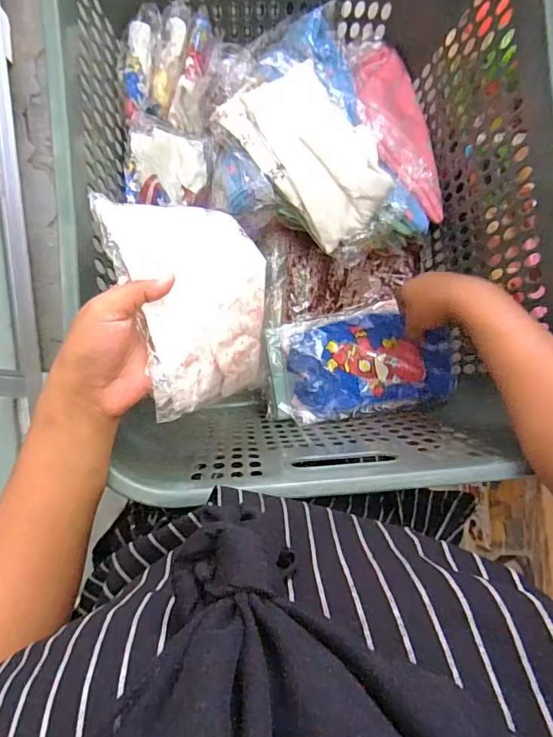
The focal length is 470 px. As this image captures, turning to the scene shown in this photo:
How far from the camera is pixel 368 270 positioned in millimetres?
624

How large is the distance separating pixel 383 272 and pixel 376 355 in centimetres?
12.5

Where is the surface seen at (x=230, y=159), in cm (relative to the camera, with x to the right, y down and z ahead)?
(-5.3, -24.0, 53.6)

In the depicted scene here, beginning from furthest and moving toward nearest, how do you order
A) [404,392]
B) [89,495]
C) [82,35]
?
[404,392] > [82,35] > [89,495]

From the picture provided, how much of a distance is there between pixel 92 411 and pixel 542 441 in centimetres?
31.1

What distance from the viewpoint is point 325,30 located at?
0.546 metres

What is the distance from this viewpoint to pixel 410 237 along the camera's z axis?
584 millimetres

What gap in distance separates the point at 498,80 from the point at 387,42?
0.627ft

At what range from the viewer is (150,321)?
1.100 feet

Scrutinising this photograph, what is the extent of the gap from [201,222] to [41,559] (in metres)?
0.271

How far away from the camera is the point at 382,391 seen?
0.579m

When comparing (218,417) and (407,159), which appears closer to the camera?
(407,159)

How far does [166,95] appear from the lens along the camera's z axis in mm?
517

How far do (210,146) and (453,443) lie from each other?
1.420 feet

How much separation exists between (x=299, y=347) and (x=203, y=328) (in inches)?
8.82

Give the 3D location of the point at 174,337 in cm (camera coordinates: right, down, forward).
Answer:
(-7.5, -2.3, 34.2)

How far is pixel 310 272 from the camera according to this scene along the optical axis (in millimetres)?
589

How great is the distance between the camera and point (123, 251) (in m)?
0.331

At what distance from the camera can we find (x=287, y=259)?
587mm

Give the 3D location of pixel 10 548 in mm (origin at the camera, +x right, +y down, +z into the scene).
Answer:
(-167, 113, 292)

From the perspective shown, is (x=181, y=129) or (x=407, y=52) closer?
(x=181, y=129)

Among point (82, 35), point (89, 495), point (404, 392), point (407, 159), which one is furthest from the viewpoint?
point (404, 392)

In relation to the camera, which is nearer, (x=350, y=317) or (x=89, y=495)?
(x=89, y=495)
